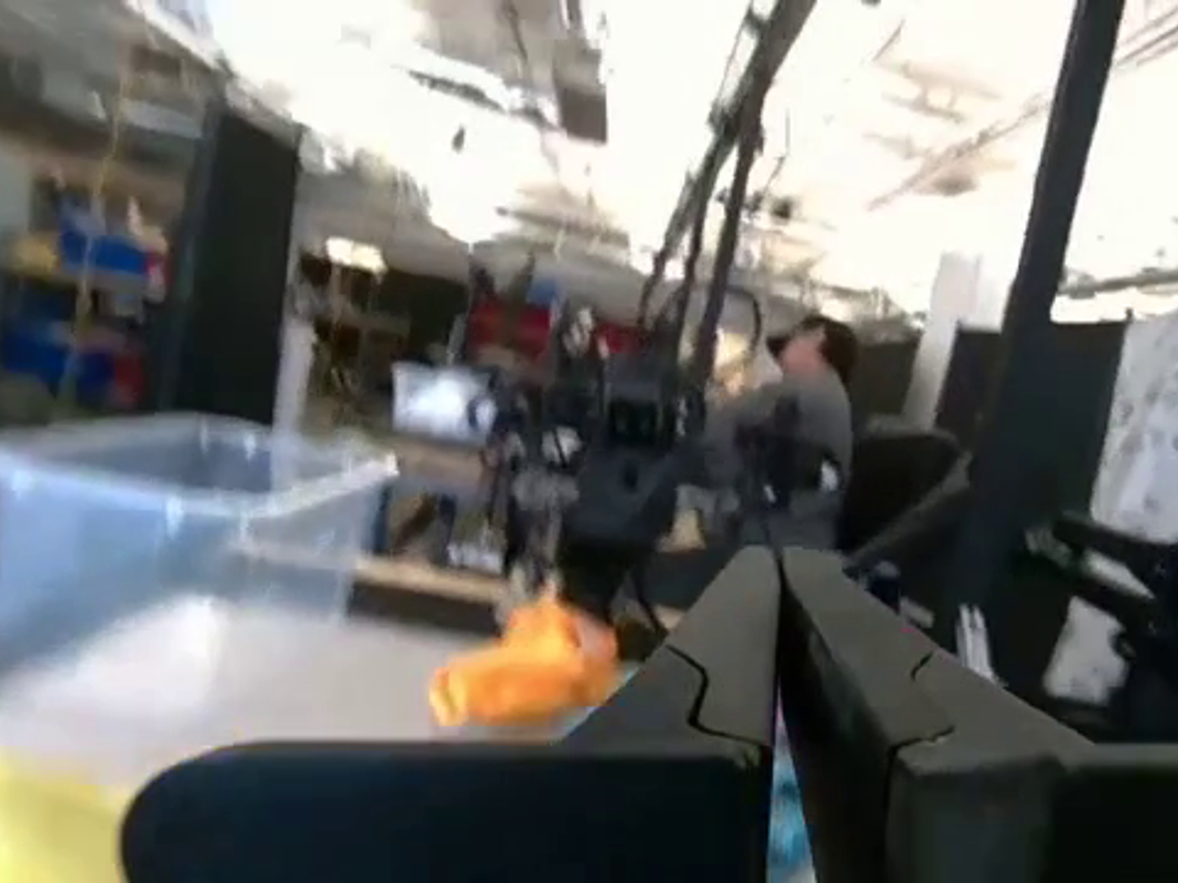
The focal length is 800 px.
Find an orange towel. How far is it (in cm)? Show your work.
Pixel: (543, 673)
Endpoints: (429, 700), (612, 635)
Size in the image = sqrt((612 - 429)^2 + (700 - 635)^2) = 194 px
Physical size ≈ 14.0 cm
Depth = focal length * physical size / size in the image = 800 * 14.0 / 194 = 57.7 cm
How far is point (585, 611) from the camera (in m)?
0.647
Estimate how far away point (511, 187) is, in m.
4.908
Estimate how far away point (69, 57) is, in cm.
429.1
